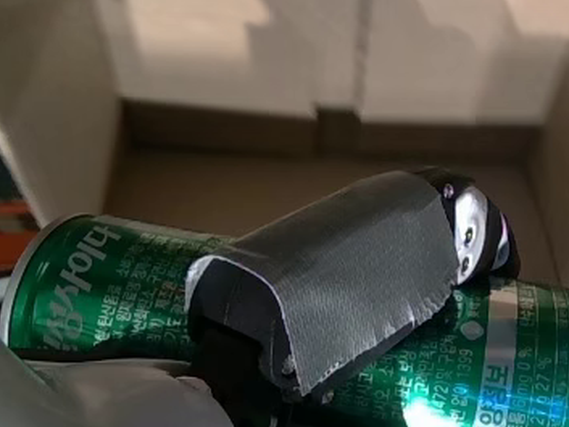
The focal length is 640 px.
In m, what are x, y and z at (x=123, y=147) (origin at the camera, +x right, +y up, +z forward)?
(-0.082, 0.033, 0.349)

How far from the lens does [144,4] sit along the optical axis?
0.30 metres

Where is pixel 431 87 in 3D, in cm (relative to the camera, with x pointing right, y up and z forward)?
(7.4, 6.3, 32.1)

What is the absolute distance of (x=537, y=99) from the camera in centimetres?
32.0

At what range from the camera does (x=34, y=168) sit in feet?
0.83

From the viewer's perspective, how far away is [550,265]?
1.024 ft

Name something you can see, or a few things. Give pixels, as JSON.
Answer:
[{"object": "tilted green metal can", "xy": [502, 376]}]

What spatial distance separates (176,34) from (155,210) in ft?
0.29

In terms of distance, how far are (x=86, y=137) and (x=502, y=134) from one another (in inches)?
8.24

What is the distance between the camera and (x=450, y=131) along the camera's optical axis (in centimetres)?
34.1

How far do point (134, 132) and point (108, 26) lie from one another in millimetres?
62

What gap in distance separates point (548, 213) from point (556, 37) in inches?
3.47

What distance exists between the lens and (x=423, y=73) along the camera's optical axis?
0.32 m

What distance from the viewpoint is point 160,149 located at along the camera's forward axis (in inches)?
14.27

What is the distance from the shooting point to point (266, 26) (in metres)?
0.30
